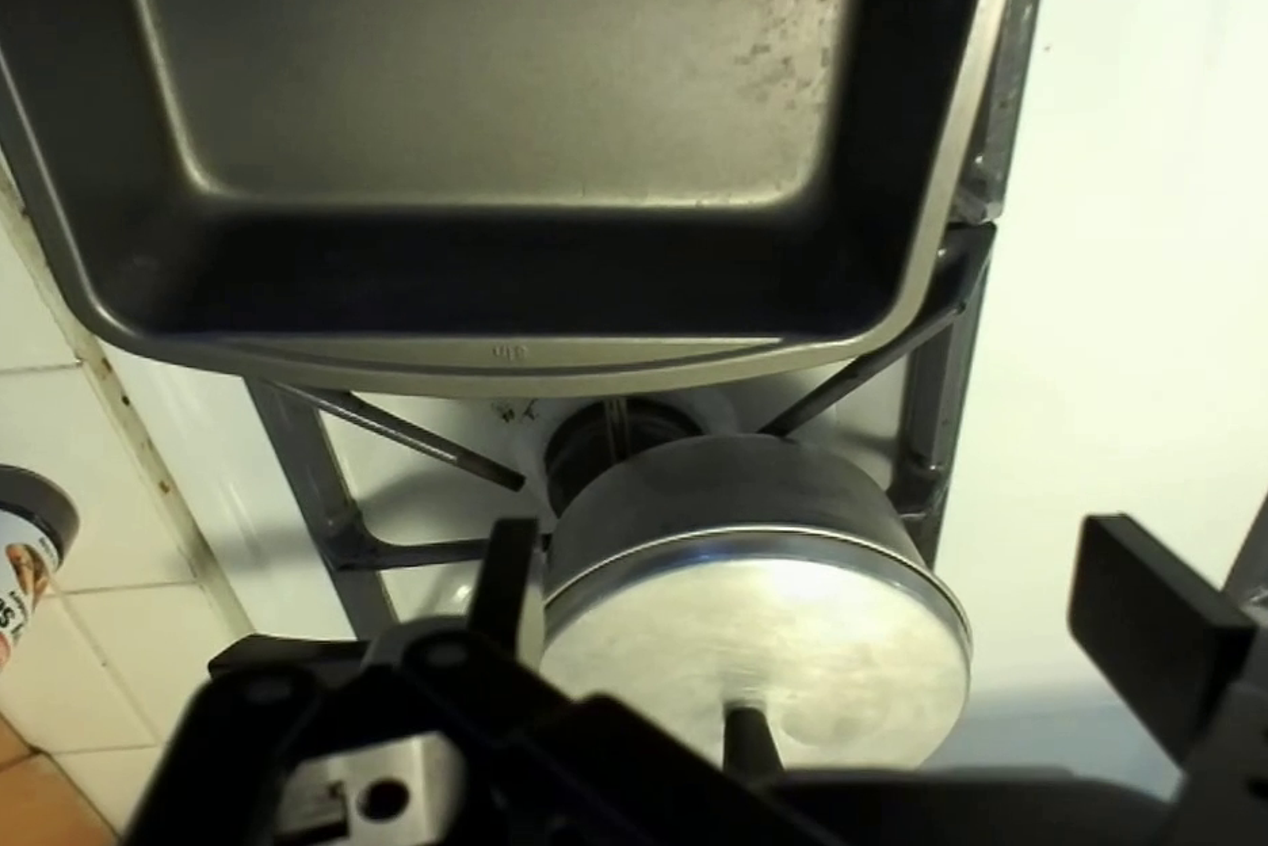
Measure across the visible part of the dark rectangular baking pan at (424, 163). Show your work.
Physical span ≈ 22.0 cm
Edges: (11, 165), (961, 165)
Span in the image = 961 - 11 = 950 px
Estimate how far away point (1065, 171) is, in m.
0.325
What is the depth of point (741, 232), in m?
0.295
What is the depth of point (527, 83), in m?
0.274
